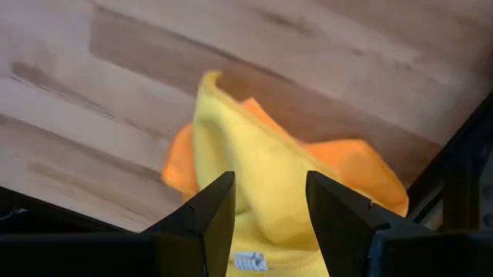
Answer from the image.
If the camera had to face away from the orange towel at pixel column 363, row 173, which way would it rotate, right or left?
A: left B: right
A: left
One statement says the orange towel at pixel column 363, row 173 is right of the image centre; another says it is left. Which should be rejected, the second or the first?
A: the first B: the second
B: the second
